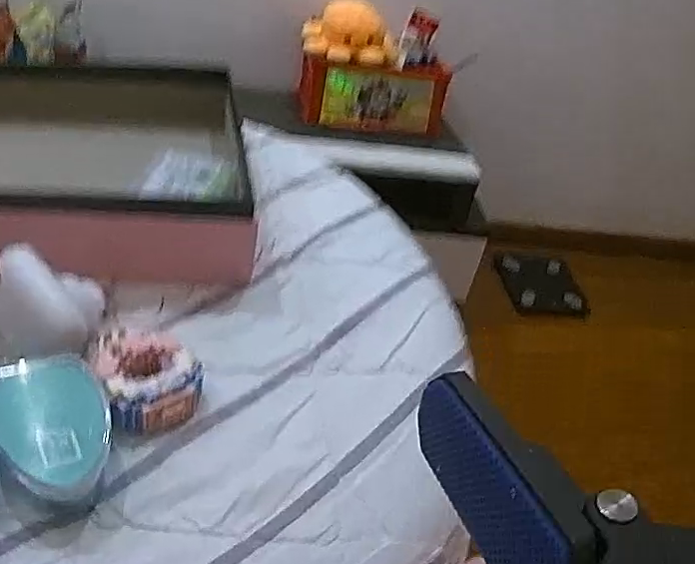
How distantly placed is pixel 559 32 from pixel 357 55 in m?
0.65

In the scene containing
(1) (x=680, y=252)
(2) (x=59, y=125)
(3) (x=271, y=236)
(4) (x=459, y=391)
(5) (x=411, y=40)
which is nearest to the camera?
(4) (x=459, y=391)

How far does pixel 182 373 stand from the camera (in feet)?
0.90

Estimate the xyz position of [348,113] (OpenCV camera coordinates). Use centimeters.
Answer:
(1.2, -37.0, 134.4)

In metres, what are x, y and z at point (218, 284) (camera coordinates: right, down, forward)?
(-0.076, 0.002, 0.359)

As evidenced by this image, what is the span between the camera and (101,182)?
1.385 feet

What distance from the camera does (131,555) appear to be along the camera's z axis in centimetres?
21.4

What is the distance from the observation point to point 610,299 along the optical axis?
1754 mm

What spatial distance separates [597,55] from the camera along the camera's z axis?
157.4 cm

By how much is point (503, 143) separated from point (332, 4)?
62.9cm

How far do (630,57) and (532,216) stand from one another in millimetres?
568

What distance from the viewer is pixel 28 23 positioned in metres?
1.10

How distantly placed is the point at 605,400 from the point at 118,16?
1.51 meters

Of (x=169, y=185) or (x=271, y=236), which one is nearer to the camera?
(x=169, y=185)

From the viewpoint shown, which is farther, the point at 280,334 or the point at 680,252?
the point at 680,252

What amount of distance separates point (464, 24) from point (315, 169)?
3.831 ft

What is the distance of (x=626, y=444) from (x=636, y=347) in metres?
0.38

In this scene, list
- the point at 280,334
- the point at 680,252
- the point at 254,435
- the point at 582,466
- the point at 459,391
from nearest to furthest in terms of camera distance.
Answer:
the point at 459,391, the point at 254,435, the point at 280,334, the point at 582,466, the point at 680,252

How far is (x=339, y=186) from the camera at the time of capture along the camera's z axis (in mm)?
482

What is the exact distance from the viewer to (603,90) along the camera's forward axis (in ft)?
5.38

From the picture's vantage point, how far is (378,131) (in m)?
1.38

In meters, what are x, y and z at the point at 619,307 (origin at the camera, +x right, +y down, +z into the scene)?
(0.833, 0.098, 1.736)

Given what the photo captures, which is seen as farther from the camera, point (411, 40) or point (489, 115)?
point (489, 115)
